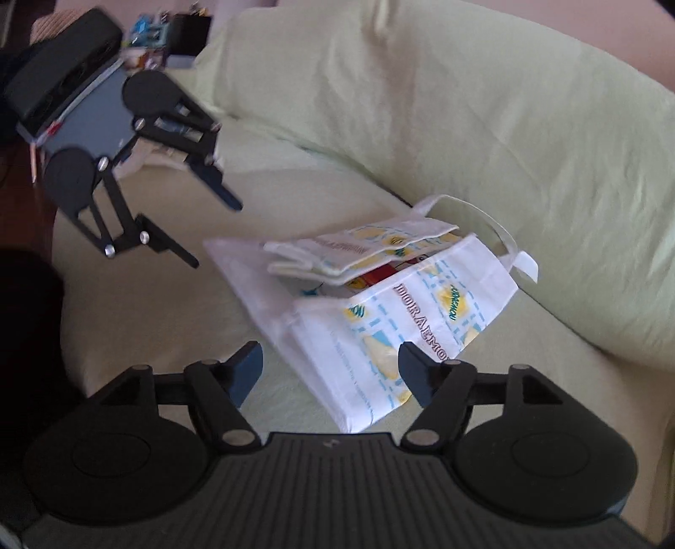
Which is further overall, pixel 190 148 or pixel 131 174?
pixel 131 174

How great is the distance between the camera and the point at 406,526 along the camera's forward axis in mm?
34

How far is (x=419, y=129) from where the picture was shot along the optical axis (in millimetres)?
524

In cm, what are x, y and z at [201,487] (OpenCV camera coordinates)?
(-2.2, 3.8, 4.2)

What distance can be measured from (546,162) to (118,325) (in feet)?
1.835

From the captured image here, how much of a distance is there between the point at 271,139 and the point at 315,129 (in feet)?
0.424

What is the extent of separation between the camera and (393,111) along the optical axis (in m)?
0.556

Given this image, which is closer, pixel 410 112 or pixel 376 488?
pixel 376 488

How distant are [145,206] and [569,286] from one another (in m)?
0.607

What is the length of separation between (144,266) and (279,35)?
2.753 feet

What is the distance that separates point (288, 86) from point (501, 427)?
34.46 inches

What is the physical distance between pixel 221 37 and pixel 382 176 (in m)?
1.055

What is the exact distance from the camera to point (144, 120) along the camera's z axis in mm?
160

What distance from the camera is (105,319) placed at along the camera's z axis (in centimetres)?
20.3

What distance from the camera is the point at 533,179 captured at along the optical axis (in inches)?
15.58

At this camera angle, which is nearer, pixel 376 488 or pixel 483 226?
pixel 376 488

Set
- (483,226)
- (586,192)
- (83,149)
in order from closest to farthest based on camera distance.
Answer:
(83,149), (586,192), (483,226)

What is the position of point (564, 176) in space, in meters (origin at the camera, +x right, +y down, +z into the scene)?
(0.345, -0.135, 0.352)

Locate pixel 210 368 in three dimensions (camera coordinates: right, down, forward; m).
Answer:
(-0.036, 0.030, 0.087)

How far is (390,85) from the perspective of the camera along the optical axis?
0.545 metres

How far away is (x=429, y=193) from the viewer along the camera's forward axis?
1.787 ft

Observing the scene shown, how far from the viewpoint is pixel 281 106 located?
0.774 meters

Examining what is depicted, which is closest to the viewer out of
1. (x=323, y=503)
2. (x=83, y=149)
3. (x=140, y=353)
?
(x=323, y=503)
